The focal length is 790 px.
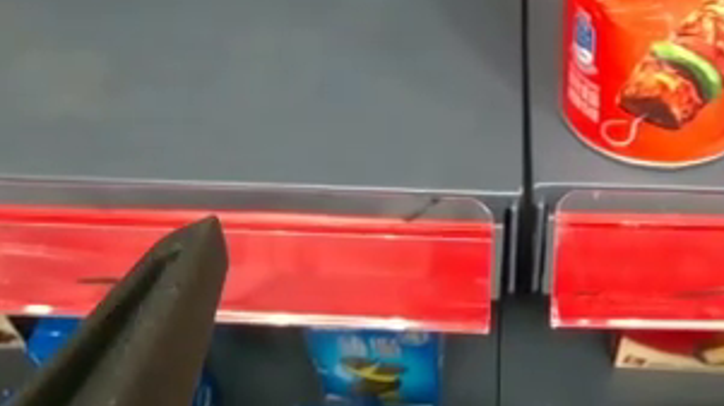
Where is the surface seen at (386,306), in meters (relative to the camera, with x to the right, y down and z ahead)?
(0.008, 0.034, 0.256)

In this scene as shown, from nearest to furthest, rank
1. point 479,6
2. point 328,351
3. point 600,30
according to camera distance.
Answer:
point 600,30
point 479,6
point 328,351

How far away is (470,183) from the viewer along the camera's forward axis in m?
0.24

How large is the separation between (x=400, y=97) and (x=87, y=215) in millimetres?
108

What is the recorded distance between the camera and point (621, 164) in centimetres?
23.8

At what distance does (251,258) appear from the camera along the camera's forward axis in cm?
25.8

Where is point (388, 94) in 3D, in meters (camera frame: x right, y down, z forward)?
(0.010, -0.037, 0.278)

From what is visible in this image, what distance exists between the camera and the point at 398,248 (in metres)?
0.25

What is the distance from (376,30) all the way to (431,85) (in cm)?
3.8

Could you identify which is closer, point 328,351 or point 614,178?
point 614,178

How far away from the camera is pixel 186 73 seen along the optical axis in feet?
0.98

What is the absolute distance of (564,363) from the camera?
617mm

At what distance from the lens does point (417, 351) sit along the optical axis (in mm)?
550

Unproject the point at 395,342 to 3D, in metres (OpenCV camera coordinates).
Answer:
(0.024, 0.098, 0.547)

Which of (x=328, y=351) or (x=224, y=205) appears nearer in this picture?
(x=224, y=205)

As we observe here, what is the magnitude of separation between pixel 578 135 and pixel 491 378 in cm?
40.6

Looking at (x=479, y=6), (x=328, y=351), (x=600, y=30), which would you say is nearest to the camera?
(x=600, y=30)

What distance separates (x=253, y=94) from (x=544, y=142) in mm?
104

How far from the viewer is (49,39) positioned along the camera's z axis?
324mm

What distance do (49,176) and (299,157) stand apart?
0.266ft

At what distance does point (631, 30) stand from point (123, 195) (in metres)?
0.17

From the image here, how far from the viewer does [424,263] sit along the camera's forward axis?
0.813 ft

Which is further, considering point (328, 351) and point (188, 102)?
point (328, 351)
